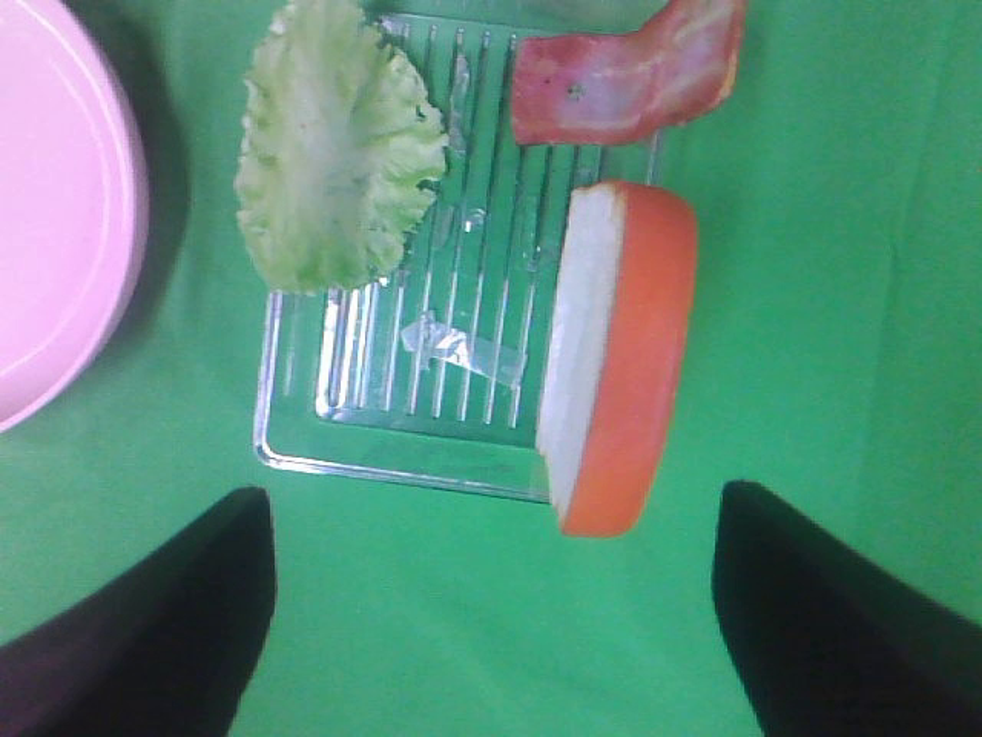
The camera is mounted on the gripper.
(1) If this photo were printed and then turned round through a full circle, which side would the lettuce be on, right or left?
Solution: left
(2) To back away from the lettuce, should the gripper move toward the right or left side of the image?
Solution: right
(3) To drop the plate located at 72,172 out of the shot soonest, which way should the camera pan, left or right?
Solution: right
